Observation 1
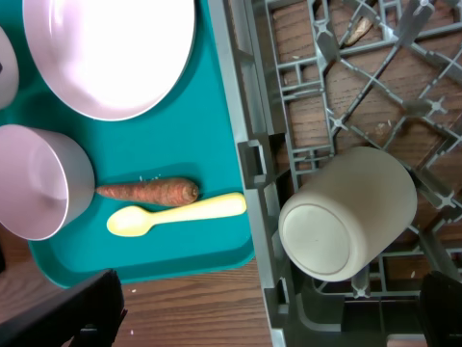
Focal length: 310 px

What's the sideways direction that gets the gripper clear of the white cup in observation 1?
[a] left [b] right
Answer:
[a]
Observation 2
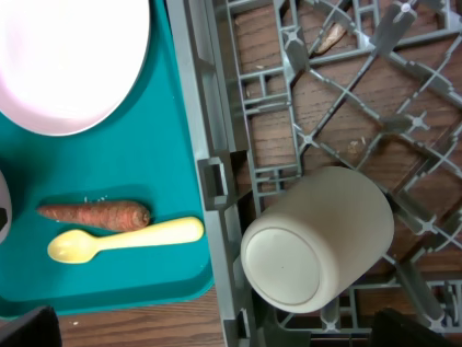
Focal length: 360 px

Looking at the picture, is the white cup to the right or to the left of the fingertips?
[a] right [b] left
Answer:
[a]
